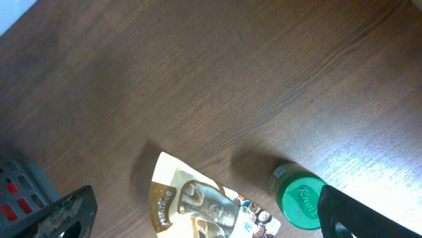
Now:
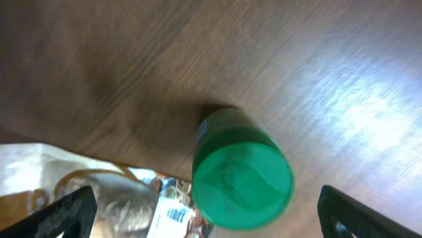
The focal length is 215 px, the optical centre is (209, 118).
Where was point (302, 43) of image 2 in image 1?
[341, 136]
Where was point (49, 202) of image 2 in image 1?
[175, 195]
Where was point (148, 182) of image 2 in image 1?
[232, 199]
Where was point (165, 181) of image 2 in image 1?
[242, 201]
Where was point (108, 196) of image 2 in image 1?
[209, 201]
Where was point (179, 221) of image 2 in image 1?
[247, 230]
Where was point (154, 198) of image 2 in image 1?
[236, 210]
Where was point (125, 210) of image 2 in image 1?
[222, 211]
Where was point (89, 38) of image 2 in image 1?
[226, 108]
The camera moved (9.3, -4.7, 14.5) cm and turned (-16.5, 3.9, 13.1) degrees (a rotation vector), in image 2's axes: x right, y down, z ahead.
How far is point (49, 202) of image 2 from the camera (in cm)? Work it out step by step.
Match in image 1: (175, 195)
Lens distortion: small
Without the rotation = (175, 195) rotated by (16.5, -3.9, -13.1) degrees = (173, 138)
Shift in x = 173 - 49 = 124 px
Pixels from centre = 173 - 209 = -36 px
Depth = (focal length * move right - pixels from centre * move ahead) / shift = (215 * 9.3 - (-36) * 14.5) / 124 = (1999.5 - (-522)) / 124 = 2521.5 / 124 = 20.3 cm
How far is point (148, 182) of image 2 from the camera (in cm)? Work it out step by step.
Match in image 1: (232, 199)
Lens distortion: small
Without the rotation = (232, 199) rotated by (16.5, -3.9, -13.1) degrees = (226, 129)
Shift in x = 226 - 148 = 78 px
Pixels from centre = 226 - 209 = 17 px
Depth = (focal length * move right - pixels from centre * move ahead) / shift = (215 * 9.3 - 17 * 14.5) / 78 = (1999.5 - 246.5) / 78 = 1753 / 78 = 22.5 cm
